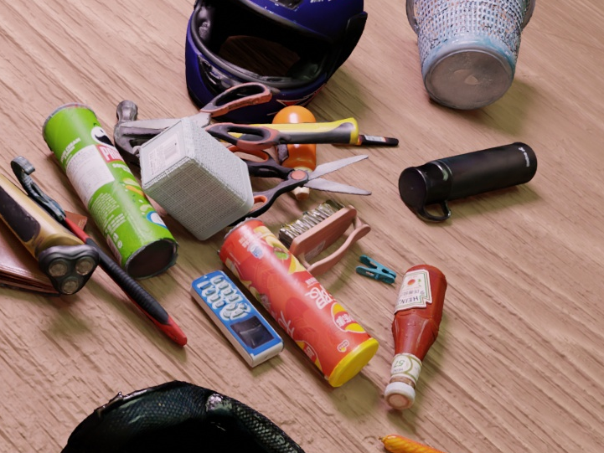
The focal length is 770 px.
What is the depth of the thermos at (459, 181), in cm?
117.6
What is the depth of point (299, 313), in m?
0.858
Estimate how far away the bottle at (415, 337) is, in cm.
92.7
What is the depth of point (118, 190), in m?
0.873
